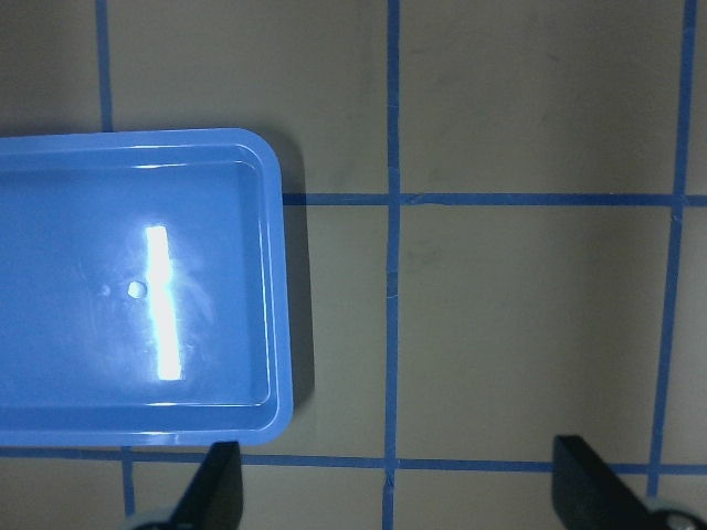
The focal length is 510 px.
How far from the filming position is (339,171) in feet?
1.43

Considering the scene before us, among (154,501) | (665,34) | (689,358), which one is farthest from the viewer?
(154,501)

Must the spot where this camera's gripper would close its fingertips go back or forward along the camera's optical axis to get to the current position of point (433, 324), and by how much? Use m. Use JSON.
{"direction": "forward", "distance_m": 0.293}

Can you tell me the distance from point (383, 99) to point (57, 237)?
12.21 inches

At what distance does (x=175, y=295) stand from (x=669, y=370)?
0.45 m

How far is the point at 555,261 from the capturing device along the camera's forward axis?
0.44 meters

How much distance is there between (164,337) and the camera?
460 mm

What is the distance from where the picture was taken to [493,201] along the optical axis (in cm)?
43.6

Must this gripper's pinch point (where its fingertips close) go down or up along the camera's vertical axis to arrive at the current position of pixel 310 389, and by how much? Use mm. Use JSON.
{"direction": "down", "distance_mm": 56}

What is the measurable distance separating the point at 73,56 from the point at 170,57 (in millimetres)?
84

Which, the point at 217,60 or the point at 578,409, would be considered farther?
the point at 578,409

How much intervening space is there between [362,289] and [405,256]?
0.05 meters

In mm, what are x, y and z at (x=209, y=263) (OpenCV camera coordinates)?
(-133, 2, 450)

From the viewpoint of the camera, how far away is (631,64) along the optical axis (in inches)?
16.43

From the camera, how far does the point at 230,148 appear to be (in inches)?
16.16

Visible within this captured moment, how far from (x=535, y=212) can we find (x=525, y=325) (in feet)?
0.33

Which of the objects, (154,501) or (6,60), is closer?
(6,60)

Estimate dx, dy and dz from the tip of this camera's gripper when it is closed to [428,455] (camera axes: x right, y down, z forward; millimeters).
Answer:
(52, 119, 310)

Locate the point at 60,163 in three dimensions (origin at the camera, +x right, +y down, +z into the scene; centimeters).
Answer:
(-25.6, -8.3, 43.5)

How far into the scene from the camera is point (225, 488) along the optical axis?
5.09 inches

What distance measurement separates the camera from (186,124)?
435mm

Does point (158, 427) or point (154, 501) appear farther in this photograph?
point (154, 501)

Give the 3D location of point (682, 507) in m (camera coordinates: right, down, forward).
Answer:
(0.298, 0.228, 0.469)

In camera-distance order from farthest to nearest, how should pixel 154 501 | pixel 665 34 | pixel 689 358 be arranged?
1. pixel 154 501
2. pixel 689 358
3. pixel 665 34

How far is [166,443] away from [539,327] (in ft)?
1.12

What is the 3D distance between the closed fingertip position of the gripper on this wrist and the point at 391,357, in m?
0.30

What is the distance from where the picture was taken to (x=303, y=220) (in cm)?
44.3
